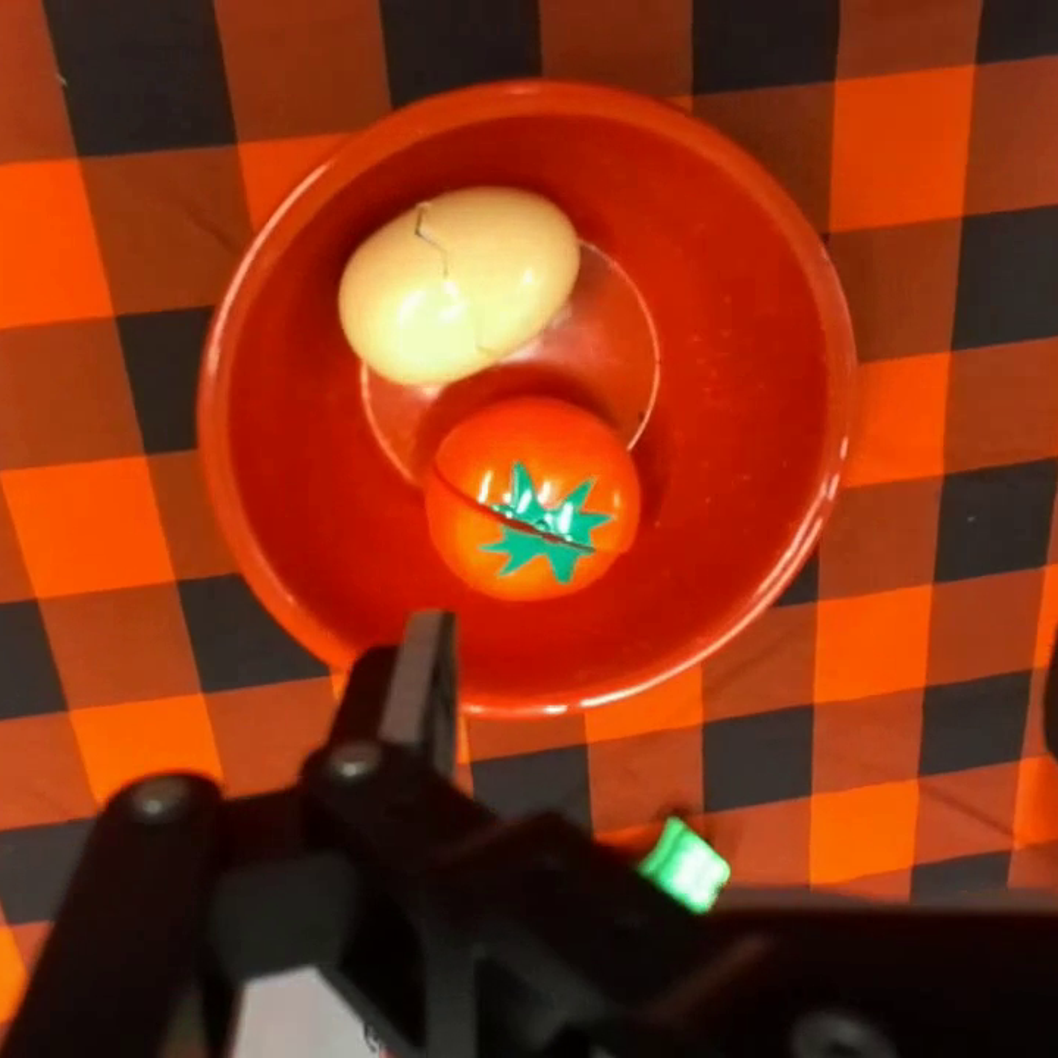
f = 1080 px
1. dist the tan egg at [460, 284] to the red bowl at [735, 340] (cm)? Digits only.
7.9
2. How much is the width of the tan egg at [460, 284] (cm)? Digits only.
4.3
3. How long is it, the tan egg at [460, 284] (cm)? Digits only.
6.4
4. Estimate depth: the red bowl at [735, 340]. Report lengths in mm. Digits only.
295
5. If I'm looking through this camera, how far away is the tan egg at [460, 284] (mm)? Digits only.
266
